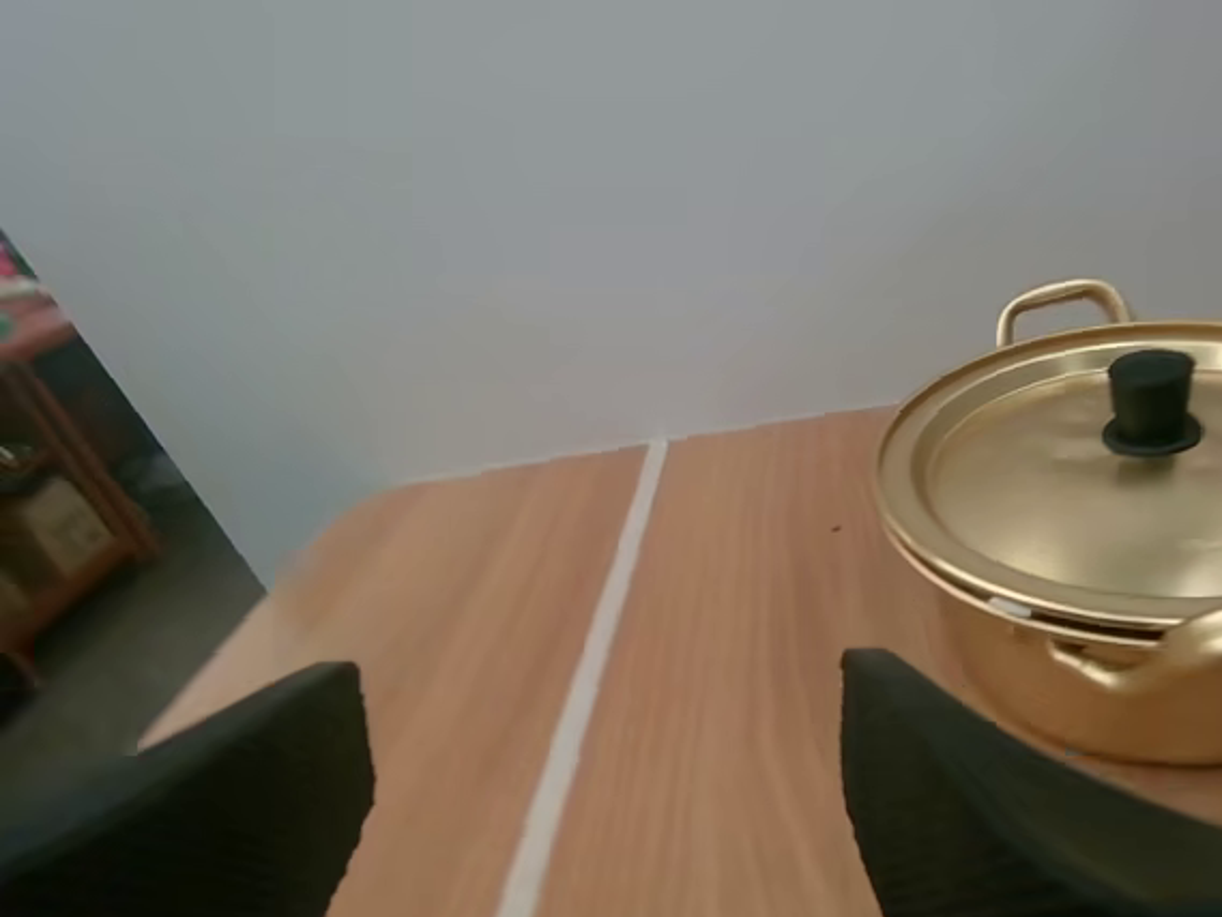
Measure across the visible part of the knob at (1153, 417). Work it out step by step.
Real size ≈ 3.3 cm
Opposite edges: (1153, 348), (1153, 458)
Size in pixels = 458 - 348 = 110 px
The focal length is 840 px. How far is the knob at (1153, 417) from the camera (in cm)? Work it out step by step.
Depth = focal length * real size / size in pixels = 840 * 3.3 / 110 = 25.2 cm
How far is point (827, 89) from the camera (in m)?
0.395
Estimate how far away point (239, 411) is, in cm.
53.9
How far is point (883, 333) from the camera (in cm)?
46.1
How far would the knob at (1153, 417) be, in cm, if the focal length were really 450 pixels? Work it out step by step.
Depth = focal length * real size / size in pixels = 450 * 3.3 / 110 = 13.5 cm
